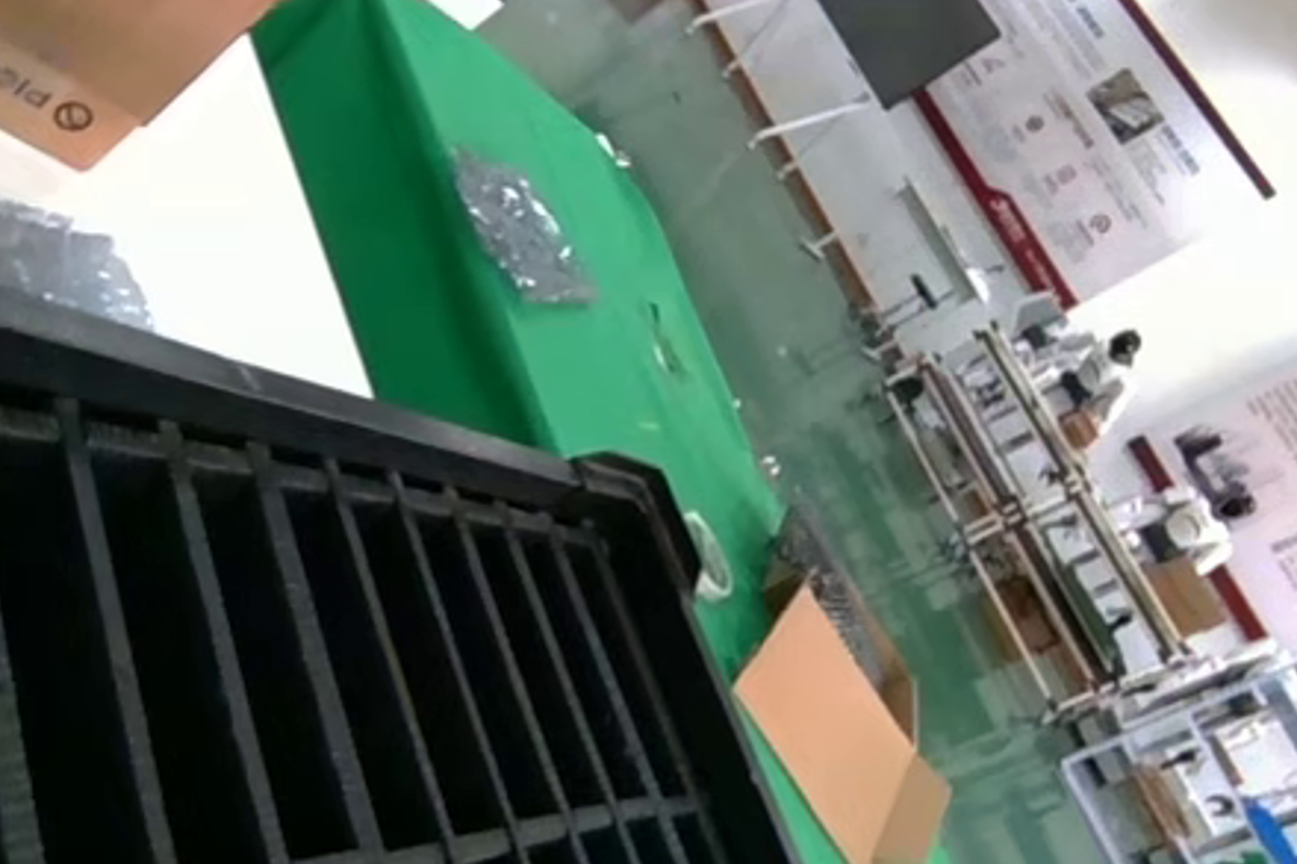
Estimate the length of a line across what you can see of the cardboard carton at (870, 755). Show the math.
Real span ≈ 28.6 cm
Opposite edges: (781, 618), (930, 848)
Span in pixels = √((930 − 781)² + (848 − 618)²) = 274 px
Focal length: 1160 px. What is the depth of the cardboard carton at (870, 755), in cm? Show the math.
Distance = focal length × real span / span in pixels = 1160 × 28.6 / 274 = 121.1 cm
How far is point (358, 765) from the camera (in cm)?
36.7
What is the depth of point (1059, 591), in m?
5.49
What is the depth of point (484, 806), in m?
0.42
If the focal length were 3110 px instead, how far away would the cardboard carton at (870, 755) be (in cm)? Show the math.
Distance = focal length × real span / span in pixels = 3110 × 28.6 / 274 = 324.6 cm
